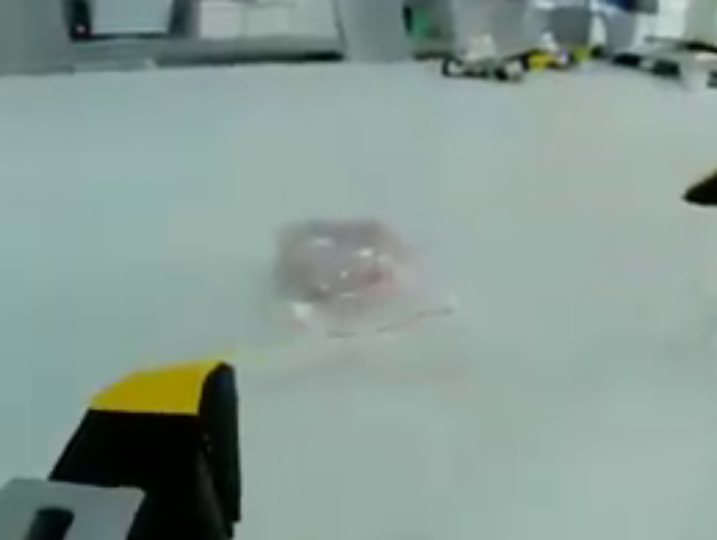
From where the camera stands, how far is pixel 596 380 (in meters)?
0.242

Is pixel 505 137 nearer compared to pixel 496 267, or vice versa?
pixel 496 267

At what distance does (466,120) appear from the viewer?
743 millimetres

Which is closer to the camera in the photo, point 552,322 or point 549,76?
point 552,322

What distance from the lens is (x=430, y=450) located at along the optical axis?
0.211 m

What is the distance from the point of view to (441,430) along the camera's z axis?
0.726 ft

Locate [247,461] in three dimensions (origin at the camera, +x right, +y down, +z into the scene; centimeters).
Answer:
(-4.4, 7.0, 20.6)

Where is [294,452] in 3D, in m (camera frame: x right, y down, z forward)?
(-0.027, 0.067, 0.211)

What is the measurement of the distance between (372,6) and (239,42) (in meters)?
0.617

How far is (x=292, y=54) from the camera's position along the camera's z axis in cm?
226.5

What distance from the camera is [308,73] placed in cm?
110.2

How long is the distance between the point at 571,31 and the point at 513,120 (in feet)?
8.699

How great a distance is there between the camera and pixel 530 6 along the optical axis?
2.842 m

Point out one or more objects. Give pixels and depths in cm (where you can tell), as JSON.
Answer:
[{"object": "small clear resealable bag", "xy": [339, 270]}, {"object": "white table", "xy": [591, 391], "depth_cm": 23.5}]

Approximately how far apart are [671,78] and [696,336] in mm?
1329

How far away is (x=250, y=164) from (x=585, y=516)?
0.429 meters

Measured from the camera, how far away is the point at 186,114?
71.1 centimetres
